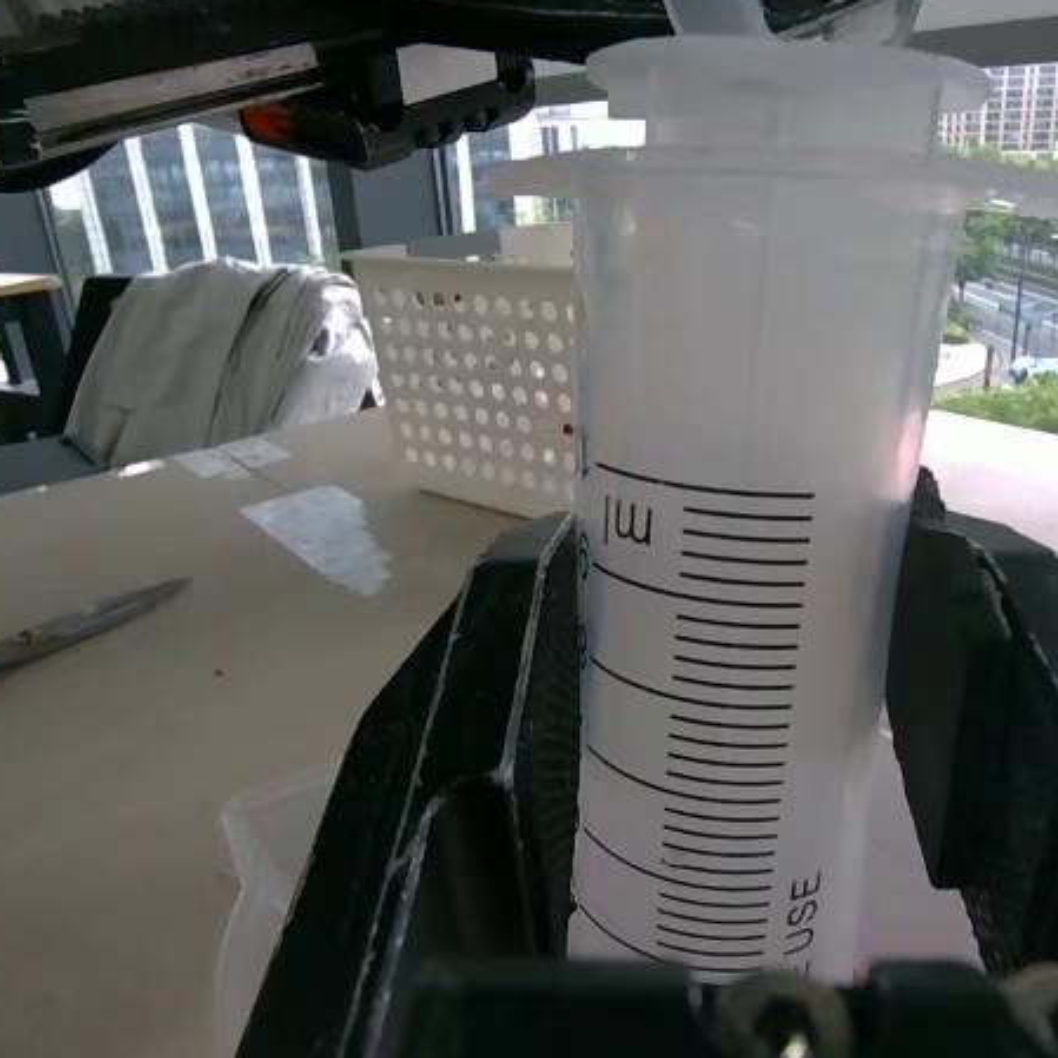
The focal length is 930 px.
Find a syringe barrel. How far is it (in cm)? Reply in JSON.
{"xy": [764, 316], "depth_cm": 7.9}
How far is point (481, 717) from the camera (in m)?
0.066
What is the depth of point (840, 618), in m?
0.087
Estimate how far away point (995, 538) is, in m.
0.084
